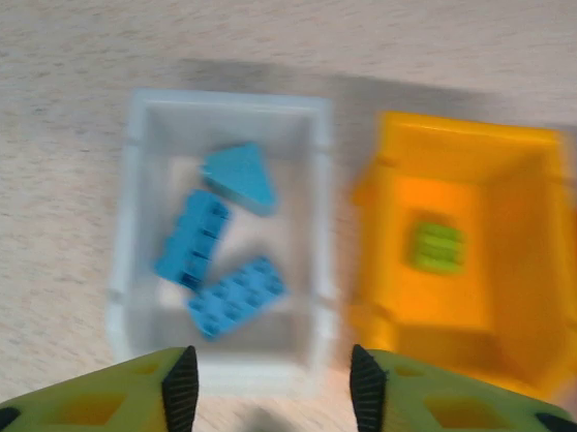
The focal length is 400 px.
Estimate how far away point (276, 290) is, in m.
0.272
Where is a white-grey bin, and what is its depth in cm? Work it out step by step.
Pixel: (229, 103)
Edges: (218, 394), (234, 94)
Span in pixels = sqrt((234 - 218)^2 + (394 - 94)^2) = 300 px
Actual span ≈ 18.3 cm
Depth = focal length * actual span / span in pixels = 400 * 18.3 / 300 = 24.4 cm
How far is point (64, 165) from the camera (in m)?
0.307
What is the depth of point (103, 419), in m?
0.070
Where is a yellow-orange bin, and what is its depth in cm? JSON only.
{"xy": [518, 243], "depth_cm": 27.1}
